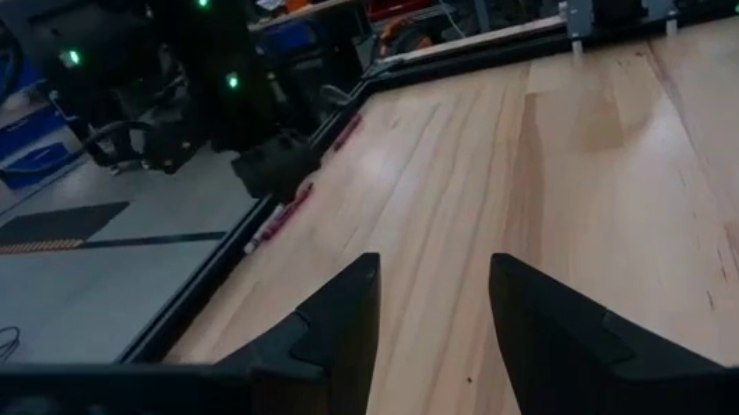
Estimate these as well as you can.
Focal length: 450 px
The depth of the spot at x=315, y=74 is 297 cm.
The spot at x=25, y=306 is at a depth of 253 cm.
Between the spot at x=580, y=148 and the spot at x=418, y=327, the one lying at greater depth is the spot at x=580, y=148.
